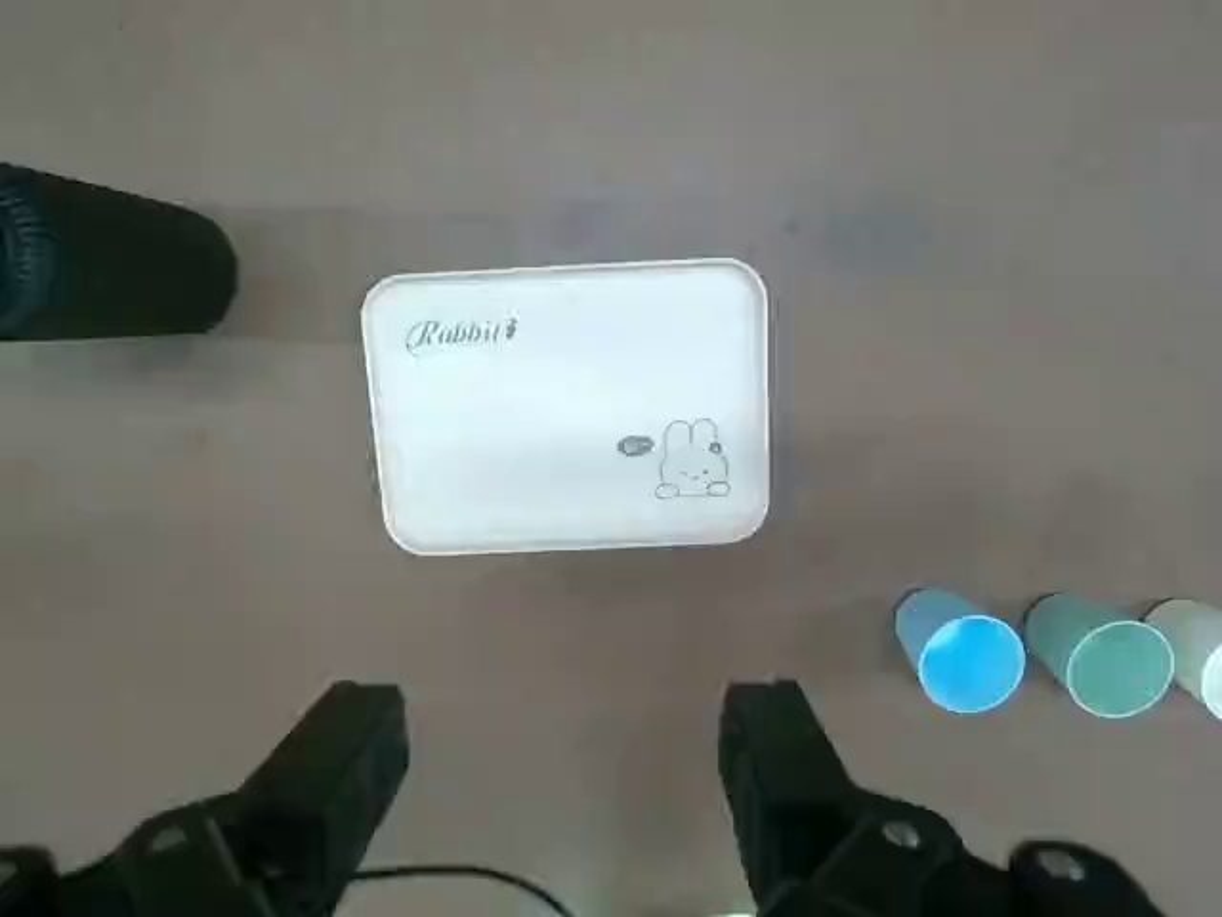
**If the camera pans right, will the blue cup drift toward the middle of the frame?**
yes

**Which side edge of the frame is the blue cup closest to: right or left?**
right

